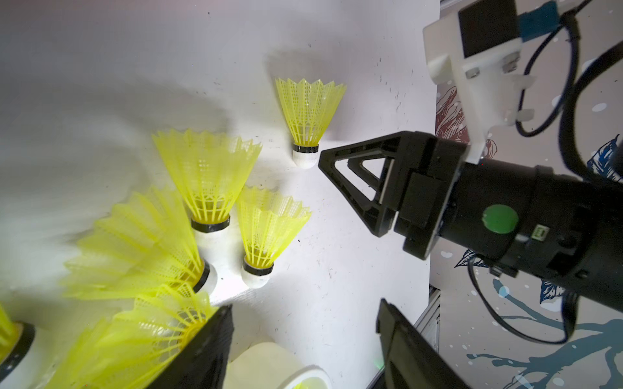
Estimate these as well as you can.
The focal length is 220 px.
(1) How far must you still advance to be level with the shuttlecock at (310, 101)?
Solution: Around 13.8 centimeters
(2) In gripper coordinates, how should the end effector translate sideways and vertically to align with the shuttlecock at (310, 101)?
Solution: Right: 0.1 centimeters, up: 6.7 centimeters
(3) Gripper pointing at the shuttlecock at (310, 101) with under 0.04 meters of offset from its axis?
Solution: No
